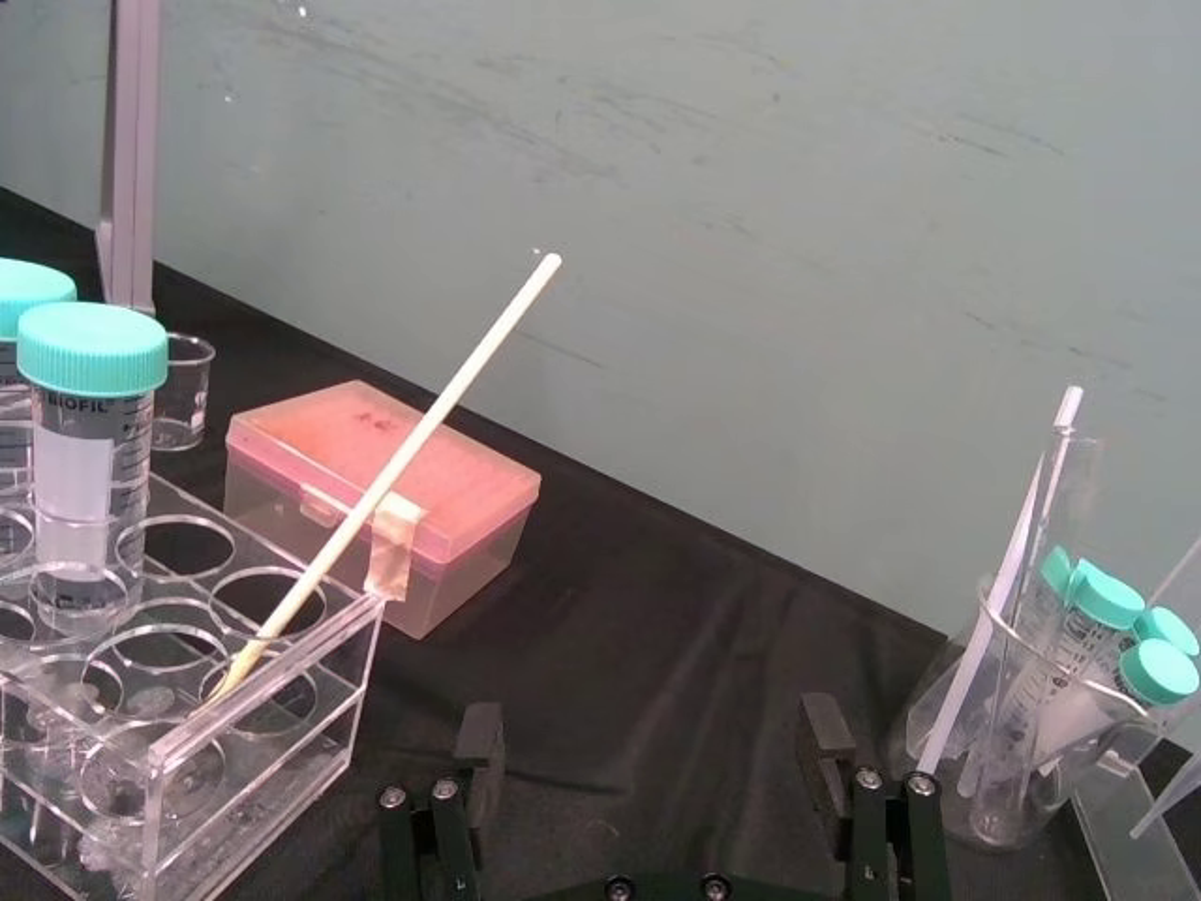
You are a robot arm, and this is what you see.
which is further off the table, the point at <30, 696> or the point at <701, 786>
the point at <30, 696>
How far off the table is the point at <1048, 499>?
14.5 centimeters
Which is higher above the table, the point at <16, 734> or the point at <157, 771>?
the point at <157, 771>
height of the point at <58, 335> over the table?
12.8 centimeters
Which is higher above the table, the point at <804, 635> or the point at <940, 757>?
the point at <940, 757>
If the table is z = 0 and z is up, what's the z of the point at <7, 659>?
6.2 centimeters
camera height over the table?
22.6 centimeters
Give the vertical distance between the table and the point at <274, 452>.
5.3 centimeters
